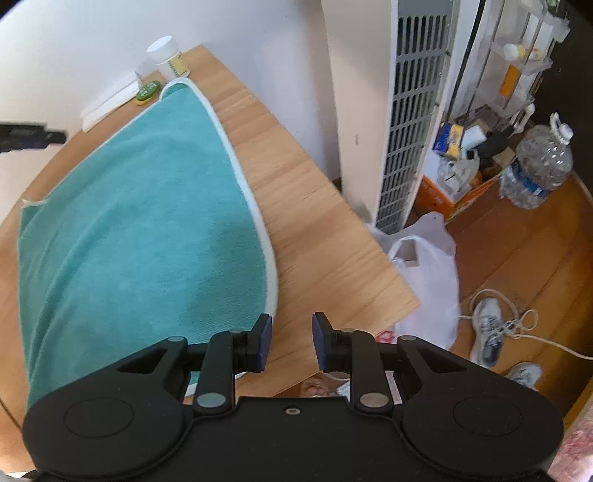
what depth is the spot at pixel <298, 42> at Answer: 41.9 centimetres
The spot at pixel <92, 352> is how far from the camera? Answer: 18.2 centimetres
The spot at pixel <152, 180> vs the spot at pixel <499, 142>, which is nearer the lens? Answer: The spot at pixel <152, 180>
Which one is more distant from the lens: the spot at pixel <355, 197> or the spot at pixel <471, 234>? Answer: The spot at pixel <471, 234>
